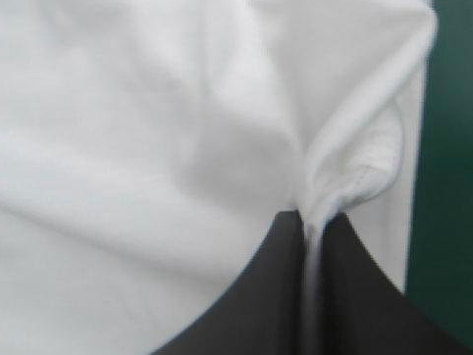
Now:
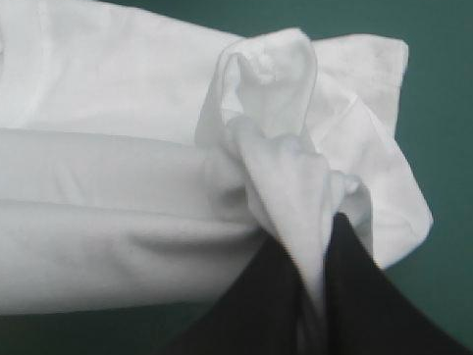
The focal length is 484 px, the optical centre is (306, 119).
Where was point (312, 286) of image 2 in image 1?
moved
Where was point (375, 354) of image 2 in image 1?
on the gripper
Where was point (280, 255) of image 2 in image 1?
on the gripper
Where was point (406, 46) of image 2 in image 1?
out of view
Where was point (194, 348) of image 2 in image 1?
on the gripper
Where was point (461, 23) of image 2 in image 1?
out of view
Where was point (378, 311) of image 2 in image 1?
on the gripper
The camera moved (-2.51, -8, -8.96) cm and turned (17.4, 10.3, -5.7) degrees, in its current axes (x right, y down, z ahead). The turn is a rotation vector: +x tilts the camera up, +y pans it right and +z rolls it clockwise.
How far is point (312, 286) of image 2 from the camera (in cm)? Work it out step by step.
Same point in image 1: it moved, so can't triangulate
Depth ≈ 9.6 cm
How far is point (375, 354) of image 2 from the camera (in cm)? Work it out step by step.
Same point in image 1: it moves with the camera, so can't triangulate
Depth ≈ 6.4 cm
